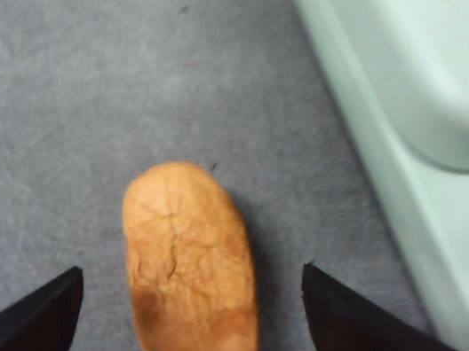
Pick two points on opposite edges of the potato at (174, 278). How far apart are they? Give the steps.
Real size ≈ 4.5 cm
Endpoints: (129, 283), (252, 270)
Size in the image = √((252 − 129)² + (283 − 270)²) = 124 px
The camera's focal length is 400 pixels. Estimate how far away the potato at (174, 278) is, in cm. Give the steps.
Depth = focal length × real size / size in the image = 400 × 4.5 / 124 = 14.5 cm
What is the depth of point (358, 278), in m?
0.189
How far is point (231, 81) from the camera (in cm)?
23.1
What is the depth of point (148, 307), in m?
0.139
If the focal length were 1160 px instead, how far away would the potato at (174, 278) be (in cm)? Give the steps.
Depth = focal length × real size / size in the image = 1160 × 4.5 / 124 = 42.1 cm
